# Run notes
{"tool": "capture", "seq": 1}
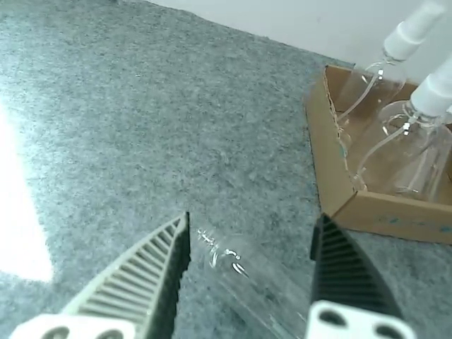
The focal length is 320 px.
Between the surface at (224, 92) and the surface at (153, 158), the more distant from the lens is the surface at (224, 92).
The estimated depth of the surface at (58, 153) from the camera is 29 centimeters.
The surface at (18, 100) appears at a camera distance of 31 centimeters.
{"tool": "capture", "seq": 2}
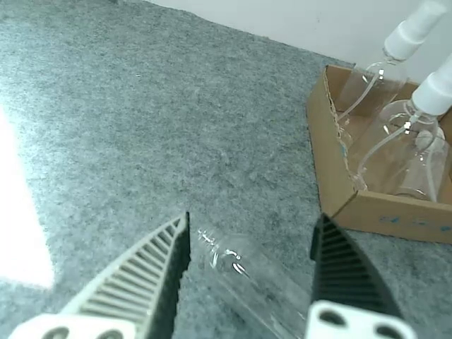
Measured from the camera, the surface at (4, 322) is 21 centimeters away.
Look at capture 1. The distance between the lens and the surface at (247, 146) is 35 centimeters.
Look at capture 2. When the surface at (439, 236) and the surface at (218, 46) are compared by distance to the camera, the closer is the surface at (439, 236).
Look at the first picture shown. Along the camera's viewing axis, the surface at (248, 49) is 44 centimeters out.
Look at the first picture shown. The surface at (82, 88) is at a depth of 34 centimeters.
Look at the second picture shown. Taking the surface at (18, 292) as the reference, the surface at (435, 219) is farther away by 5 centimeters.
